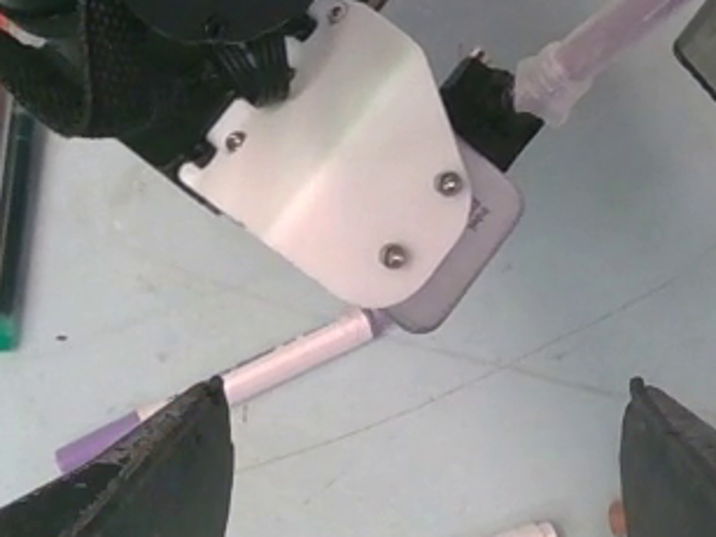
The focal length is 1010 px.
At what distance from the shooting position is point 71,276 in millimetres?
368

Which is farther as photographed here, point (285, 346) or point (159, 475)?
point (285, 346)

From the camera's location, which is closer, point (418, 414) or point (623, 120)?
point (418, 414)

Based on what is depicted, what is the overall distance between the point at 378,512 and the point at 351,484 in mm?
14

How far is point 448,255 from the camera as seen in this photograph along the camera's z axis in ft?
0.73

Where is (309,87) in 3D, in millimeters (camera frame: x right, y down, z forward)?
(-10, -38, 217)

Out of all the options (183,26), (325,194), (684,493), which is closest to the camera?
(684,493)

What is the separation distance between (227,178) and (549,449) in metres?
0.20

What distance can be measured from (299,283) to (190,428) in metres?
0.25

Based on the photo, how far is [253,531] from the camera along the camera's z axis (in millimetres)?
351

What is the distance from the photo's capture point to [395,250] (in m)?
0.22

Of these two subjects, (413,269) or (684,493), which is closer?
(684,493)

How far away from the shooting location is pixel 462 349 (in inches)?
14.67

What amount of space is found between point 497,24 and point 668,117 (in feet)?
0.26

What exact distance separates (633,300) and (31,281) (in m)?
0.22

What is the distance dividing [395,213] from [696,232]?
0.22 metres

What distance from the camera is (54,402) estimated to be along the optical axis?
1.172 ft

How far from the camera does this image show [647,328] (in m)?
0.38

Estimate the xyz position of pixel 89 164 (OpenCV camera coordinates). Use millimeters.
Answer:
(-98, -38, 379)

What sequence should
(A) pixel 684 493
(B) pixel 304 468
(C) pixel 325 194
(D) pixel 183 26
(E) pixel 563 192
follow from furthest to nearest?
(E) pixel 563 192
(B) pixel 304 468
(C) pixel 325 194
(D) pixel 183 26
(A) pixel 684 493

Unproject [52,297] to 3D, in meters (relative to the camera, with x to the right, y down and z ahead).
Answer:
(-0.108, 0.011, 0.366)

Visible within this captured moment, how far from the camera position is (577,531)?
0.36m

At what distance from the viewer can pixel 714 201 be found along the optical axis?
39.5cm
